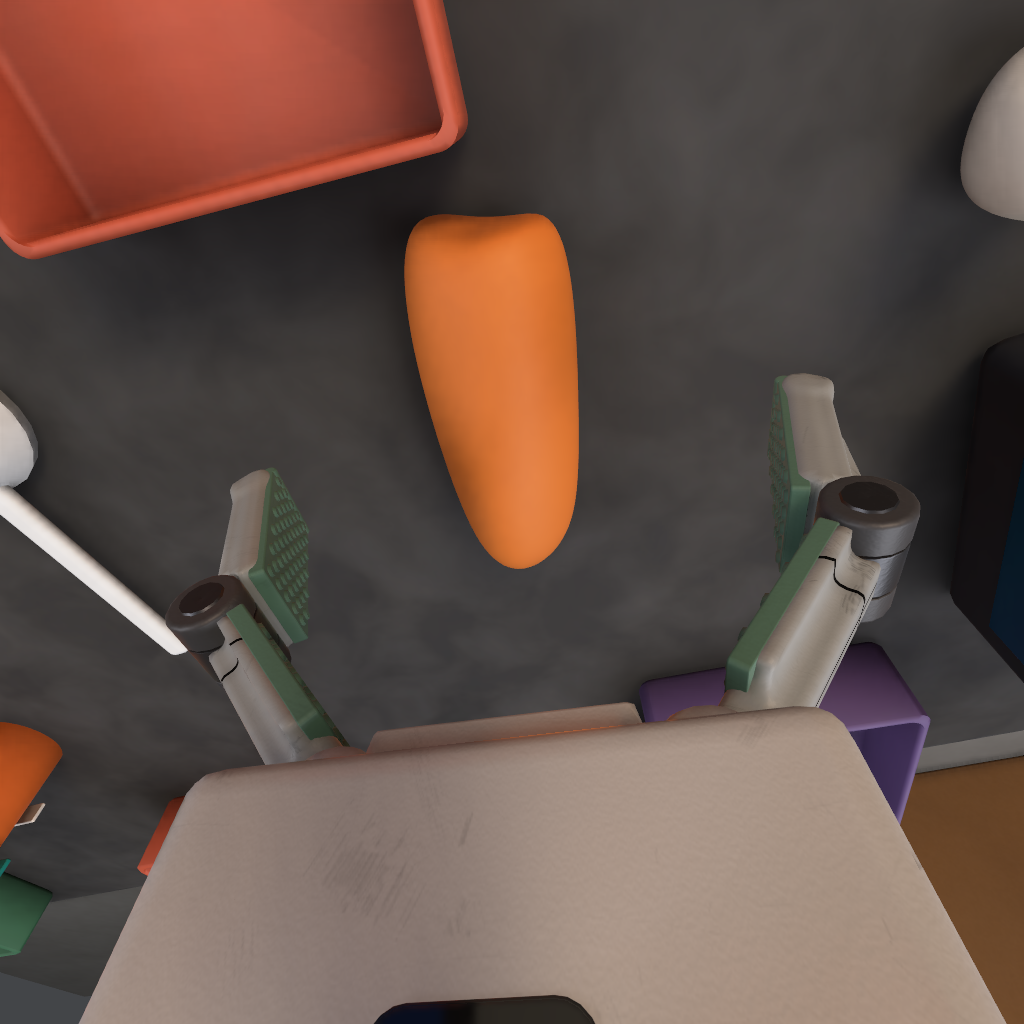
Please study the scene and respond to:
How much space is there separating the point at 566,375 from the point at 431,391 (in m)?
0.04

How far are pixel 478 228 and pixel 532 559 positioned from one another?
4.53 inches

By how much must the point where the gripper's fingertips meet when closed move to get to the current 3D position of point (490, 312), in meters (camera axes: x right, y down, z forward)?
(-0.008, -0.041, -0.005)

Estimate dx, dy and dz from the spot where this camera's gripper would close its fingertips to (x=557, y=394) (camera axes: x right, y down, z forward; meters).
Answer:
(0.012, -0.022, 0.015)

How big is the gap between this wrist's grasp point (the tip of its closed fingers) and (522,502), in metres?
0.03

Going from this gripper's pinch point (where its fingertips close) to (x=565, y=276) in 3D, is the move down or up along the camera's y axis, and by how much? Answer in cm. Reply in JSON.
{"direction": "up", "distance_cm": 5.5}

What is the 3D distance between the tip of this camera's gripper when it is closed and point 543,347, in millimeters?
35

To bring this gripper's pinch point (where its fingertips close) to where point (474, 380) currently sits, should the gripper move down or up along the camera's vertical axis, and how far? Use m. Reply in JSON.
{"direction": "up", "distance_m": 0.024}

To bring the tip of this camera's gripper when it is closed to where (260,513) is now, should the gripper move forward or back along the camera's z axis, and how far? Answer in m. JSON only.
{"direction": "back", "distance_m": 0.020}

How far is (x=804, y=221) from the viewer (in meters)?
0.18

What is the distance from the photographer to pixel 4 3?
146 millimetres

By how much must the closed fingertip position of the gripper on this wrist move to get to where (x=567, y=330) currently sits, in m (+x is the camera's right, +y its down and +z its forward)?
(0.015, -0.041, 0.011)

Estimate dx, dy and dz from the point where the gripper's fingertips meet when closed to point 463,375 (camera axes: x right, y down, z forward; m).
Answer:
(-0.017, -0.026, 0.007)

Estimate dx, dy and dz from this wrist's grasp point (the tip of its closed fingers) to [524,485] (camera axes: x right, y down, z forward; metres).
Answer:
(0.002, 0.006, 0.026)

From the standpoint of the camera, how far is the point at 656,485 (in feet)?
0.81

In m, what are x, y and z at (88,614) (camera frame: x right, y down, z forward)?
(-0.233, 0.056, 0.299)

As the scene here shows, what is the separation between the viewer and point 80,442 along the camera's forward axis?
0.764 feet

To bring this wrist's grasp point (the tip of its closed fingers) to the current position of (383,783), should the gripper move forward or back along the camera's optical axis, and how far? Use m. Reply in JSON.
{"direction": "back", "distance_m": 0.098}

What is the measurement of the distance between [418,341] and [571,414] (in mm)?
55

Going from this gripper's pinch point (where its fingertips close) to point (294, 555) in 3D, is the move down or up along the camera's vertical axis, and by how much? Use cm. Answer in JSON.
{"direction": "down", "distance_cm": 2.7}
